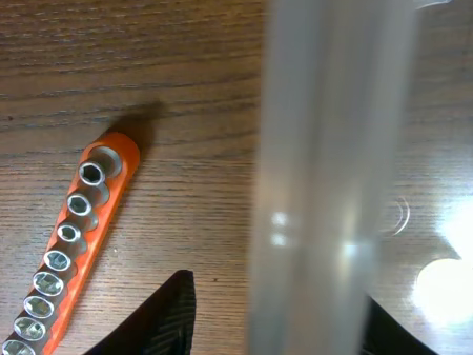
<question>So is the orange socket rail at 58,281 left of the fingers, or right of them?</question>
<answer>left</answer>
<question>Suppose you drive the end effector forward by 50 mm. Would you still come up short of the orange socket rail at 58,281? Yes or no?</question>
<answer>no</answer>
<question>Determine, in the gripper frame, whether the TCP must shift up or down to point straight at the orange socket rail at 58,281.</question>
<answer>down</answer>
